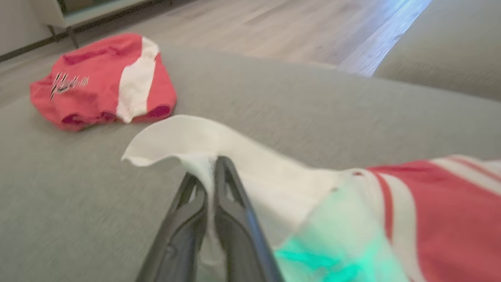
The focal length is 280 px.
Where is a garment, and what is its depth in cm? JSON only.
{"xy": [106, 84], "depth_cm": 32.5}
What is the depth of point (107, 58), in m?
0.41
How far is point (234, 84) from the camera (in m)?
0.34
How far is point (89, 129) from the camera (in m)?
0.31
